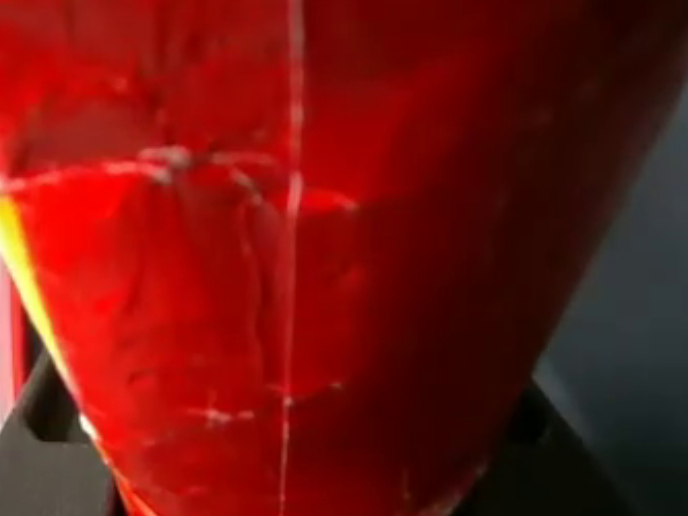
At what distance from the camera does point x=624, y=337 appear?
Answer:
8.8 inches
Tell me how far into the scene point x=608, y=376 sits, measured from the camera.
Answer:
8.5 inches
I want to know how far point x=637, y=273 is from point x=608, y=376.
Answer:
1.6 inches
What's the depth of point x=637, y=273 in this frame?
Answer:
9.4 inches
